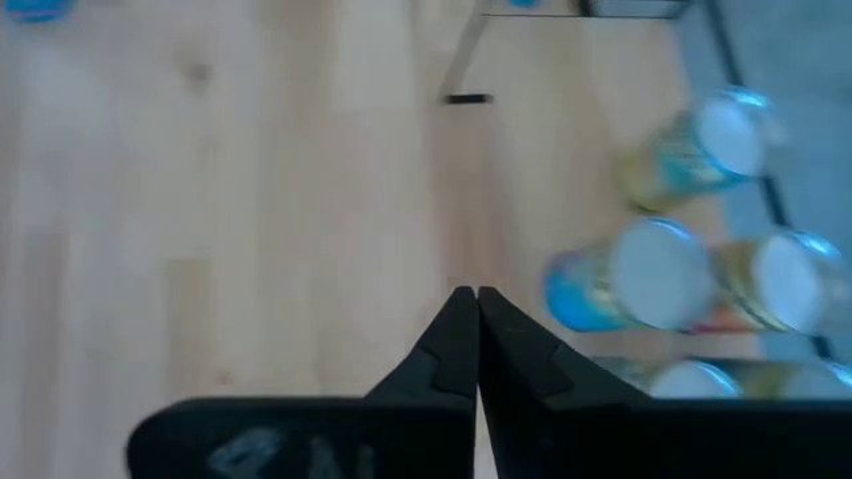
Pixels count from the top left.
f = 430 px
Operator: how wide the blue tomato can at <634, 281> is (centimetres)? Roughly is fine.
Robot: About 6 cm.
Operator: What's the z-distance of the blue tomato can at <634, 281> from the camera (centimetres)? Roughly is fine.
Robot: 25 cm, roughly.
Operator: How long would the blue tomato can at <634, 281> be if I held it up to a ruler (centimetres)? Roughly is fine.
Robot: It measures roughly 11 cm.
